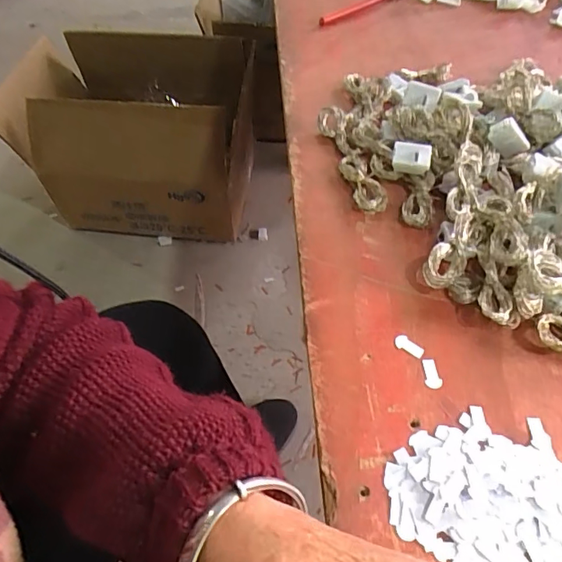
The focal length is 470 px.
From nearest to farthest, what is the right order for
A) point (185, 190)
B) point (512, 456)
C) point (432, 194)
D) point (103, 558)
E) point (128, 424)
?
1. point (128, 424)
2. point (512, 456)
3. point (432, 194)
4. point (103, 558)
5. point (185, 190)

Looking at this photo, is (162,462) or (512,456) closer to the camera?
(162,462)

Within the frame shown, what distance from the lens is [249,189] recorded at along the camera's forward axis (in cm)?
108.7

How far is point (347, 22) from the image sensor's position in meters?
0.49

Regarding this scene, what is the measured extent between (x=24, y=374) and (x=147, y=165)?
645 mm

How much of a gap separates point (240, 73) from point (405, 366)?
755mm

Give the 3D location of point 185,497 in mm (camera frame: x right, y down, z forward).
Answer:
(-37, 82, 182)

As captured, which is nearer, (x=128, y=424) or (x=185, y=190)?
(x=128, y=424)

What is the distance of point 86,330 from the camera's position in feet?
0.94

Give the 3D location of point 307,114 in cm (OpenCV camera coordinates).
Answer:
(2.3, -14.8, 40.6)

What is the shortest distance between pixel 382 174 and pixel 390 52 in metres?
0.19

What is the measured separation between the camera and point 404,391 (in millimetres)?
274

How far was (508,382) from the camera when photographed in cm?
27.7

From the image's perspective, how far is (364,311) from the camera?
302mm

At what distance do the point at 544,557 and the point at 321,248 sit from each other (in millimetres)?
205

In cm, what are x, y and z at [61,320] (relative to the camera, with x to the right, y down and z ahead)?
(-13.7, 2.4, 29.0)

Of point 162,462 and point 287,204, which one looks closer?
point 162,462

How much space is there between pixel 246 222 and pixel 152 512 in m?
0.90

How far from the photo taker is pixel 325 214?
345 mm

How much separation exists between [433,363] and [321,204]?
14.0 cm

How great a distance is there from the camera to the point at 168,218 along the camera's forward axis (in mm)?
962

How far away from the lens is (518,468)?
24.9 centimetres

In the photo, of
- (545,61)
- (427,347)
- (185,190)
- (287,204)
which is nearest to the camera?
(427,347)
